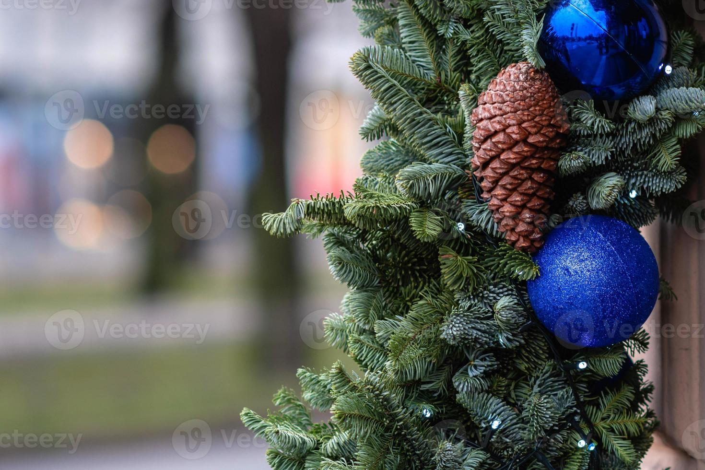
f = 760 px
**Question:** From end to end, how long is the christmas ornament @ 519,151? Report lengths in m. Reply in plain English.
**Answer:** Around 0.112m, longest side.

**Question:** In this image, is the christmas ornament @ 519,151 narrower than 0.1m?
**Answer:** yes

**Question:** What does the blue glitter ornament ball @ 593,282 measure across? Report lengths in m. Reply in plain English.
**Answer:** It measures about 0.081m.

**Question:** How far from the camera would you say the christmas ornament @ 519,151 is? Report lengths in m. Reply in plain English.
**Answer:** It's about 0.451m away.

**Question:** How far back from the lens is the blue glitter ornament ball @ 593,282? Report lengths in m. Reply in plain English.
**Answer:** I'd estimate 0.446m.

